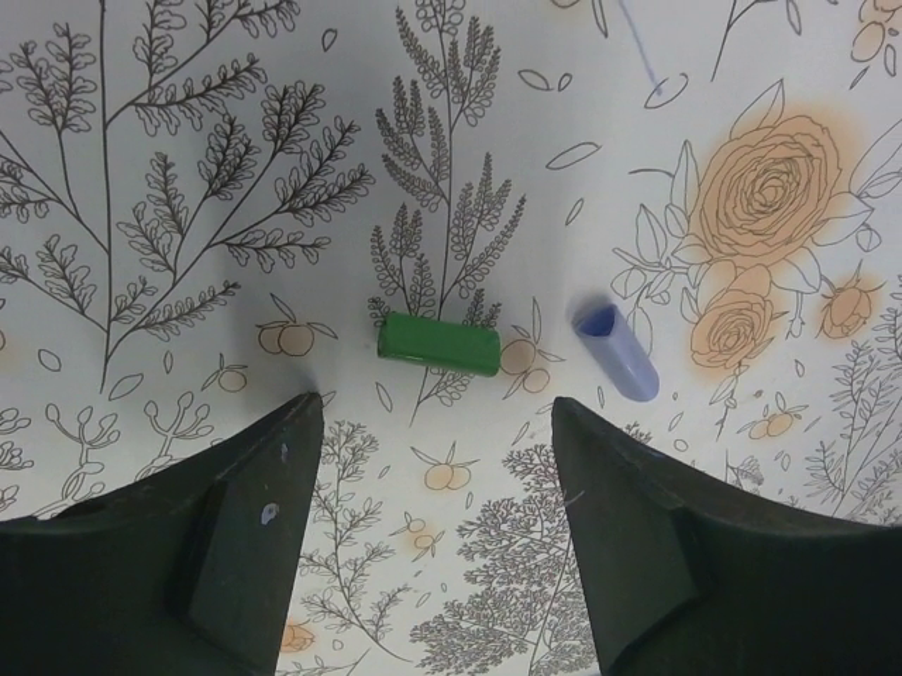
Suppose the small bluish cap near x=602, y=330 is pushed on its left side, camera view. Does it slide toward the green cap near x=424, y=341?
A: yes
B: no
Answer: B: no
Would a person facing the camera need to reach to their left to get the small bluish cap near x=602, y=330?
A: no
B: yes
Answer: B: yes
